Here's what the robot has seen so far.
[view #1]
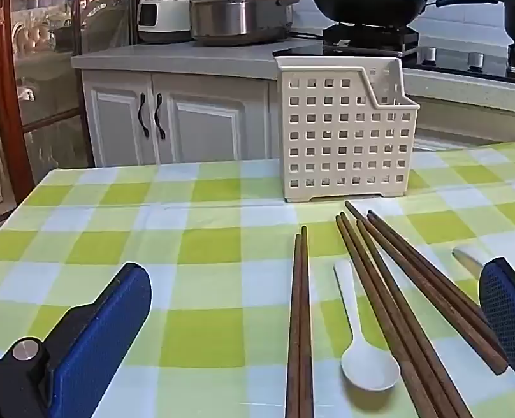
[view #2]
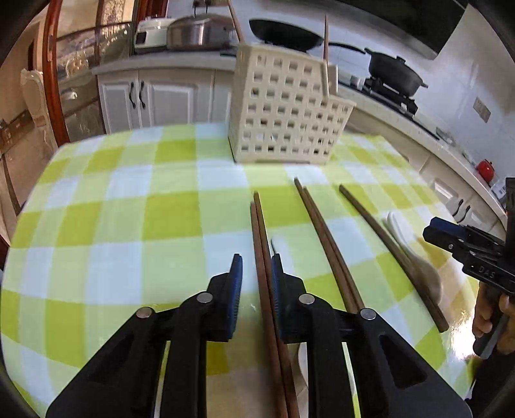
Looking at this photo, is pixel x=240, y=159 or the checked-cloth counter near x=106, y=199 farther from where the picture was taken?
Pixel x=240, y=159
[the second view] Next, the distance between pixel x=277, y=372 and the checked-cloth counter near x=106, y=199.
0.227 m
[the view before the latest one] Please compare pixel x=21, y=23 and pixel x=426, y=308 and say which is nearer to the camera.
Pixel x=426, y=308
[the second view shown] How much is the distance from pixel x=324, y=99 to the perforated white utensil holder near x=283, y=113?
0.052 m
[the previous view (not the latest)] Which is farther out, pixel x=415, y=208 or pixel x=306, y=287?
Pixel x=415, y=208
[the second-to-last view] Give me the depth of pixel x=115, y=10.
1.419 m
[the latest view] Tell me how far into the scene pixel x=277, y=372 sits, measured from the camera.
0.100 m
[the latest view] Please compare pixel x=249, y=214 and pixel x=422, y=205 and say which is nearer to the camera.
Pixel x=249, y=214
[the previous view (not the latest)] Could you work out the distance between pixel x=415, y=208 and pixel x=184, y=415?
0.312 m
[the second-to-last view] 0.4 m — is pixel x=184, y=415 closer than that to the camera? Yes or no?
Yes
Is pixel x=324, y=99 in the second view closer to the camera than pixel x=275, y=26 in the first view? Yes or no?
Yes
